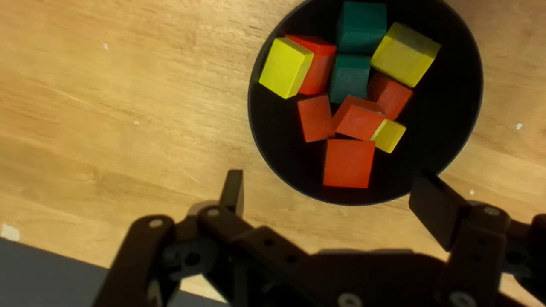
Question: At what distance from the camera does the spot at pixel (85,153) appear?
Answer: About 345mm.

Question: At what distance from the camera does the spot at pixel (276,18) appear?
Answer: About 276mm.

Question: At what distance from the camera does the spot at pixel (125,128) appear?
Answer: About 329mm.

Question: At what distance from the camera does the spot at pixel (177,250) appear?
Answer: About 108mm.

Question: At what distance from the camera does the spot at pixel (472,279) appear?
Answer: About 74mm.

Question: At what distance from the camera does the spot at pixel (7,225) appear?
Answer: About 396mm.

